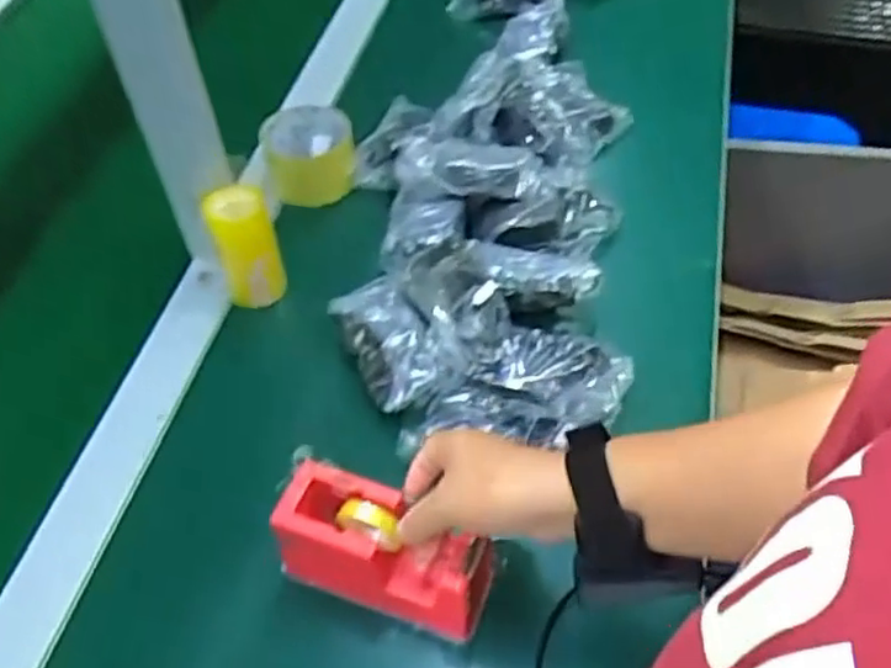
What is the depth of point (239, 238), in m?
0.662
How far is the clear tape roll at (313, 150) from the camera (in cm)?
80.0
